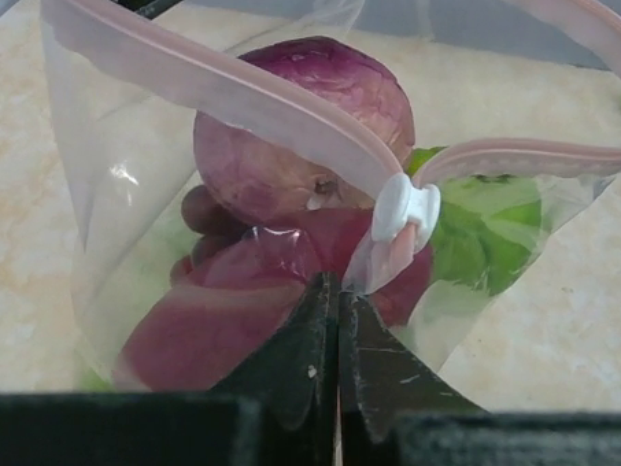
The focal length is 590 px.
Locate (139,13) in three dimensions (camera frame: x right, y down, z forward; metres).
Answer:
(-0.043, -0.055, 0.149)

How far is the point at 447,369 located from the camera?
0.387m

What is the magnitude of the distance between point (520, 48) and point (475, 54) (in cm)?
5.9

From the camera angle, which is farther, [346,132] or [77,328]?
[77,328]

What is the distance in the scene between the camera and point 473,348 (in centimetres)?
39.5

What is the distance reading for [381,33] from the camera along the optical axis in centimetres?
65.4

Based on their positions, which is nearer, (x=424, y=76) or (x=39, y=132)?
(x=39, y=132)

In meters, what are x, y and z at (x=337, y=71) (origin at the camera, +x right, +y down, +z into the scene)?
(0.009, -0.050, 0.181)

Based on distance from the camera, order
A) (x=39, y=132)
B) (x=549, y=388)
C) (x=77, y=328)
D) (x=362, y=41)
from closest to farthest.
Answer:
(x=549, y=388)
(x=77, y=328)
(x=39, y=132)
(x=362, y=41)

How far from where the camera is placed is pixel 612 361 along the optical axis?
15.18 inches

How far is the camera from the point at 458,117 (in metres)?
0.550

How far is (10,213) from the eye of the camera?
0.481 metres

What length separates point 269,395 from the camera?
0.257ft

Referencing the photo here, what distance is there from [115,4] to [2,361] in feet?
1.096

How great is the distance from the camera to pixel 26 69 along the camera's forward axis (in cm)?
60.2

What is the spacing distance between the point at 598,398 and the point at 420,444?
0.392 meters

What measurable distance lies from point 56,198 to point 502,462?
509 mm

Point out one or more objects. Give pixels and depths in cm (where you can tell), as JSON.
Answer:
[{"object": "bag", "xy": [155, 163]}, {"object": "white slider", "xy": [406, 209], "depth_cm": 12.2}]
